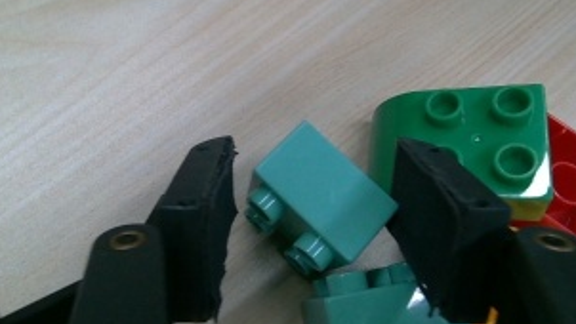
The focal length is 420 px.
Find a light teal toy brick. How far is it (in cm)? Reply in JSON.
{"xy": [315, 202], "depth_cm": 8.6}
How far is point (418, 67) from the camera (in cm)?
15.4
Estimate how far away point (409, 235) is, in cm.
8.5
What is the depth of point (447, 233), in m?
0.071
